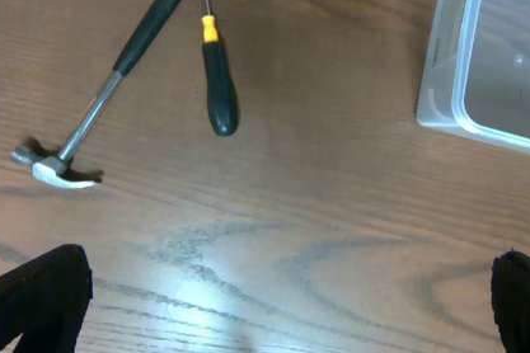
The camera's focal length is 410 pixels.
Name the horizontal direction in the image that the hammer at <93, 104> should be moved to align with the gripper.
[1] right
[2] left
Answer: 1
Which way along the left-right axis of the frame is the hand from the black-and-yellow screwdriver at <214, 67>?
[1] left
[2] right
Answer: 2
In the direction the gripper is pointing, would moving 10 centimeters leave the fingertips short of the hammer at <93, 104>?
[1] No
[2] Yes
Answer: 2
